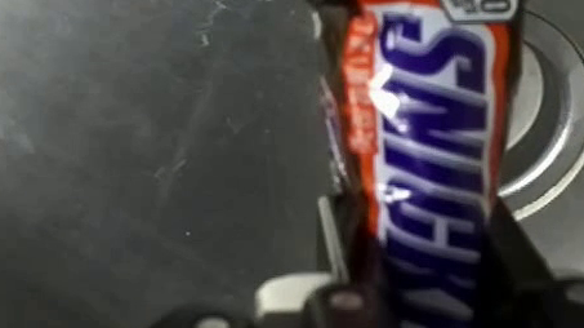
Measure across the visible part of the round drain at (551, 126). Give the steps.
Physical size ≈ 8.5 cm
Opposite edges: (538, 209), (566, 37)
Size in the image = √((566 − 538)² + (209 − 37)²) = 174 px
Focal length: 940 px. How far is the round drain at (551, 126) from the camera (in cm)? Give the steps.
Distance from the camera = focal length × physical size ÷ size in the image = 940 × 8.5 ÷ 174 = 45.9 cm
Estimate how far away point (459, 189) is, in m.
0.14
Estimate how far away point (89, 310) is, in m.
0.46
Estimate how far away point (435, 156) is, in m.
0.14
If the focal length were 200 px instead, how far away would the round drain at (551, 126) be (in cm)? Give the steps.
Distance from the camera = focal length × physical size ÷ size in the image = 200 × 8.5 ÷ 174 = 9.8 cm
